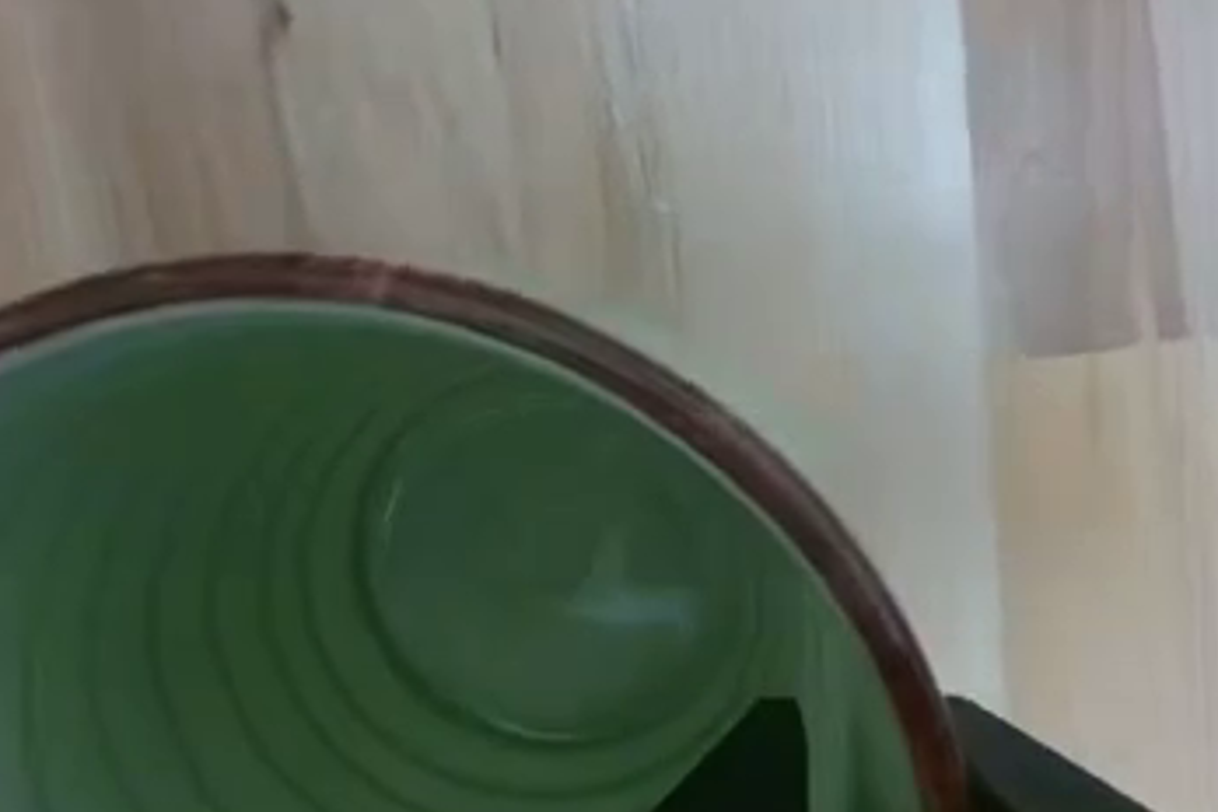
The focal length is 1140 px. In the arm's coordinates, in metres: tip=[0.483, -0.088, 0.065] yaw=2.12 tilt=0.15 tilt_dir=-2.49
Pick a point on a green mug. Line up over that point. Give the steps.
Green mug: pixel (267, 593)
Spot straight below the gripper: (822, 560)
Error right in the picture ~ -0.073 m
Error up in the picture ~ 0.004 m
Picture right, in the arm's axes = (cos(yaw), sin(yaw)) = (cos(2.12), sin(2.12)) = (-0.522, 0.853)
Picture up, in the arm's axes = (-sin(yaw), cos(yaw)) = (-0.853, -0.522)
Move = error right * picture right + error up * picture up = -0.073 * (-0.522, 0.853) + 0.004 * (-0.853, -0.522) = (0.035, -0.064) m
Target = tip + move = (0.483, -0.088) + (0.035, -0.064) = (0.518, -0.152) m
Length of the move = sqrt(0.035**2 + (-0.064)**2) = 0.073 m
Lined up already (within 0.02 m)? 0.073 >= 0.02, so no
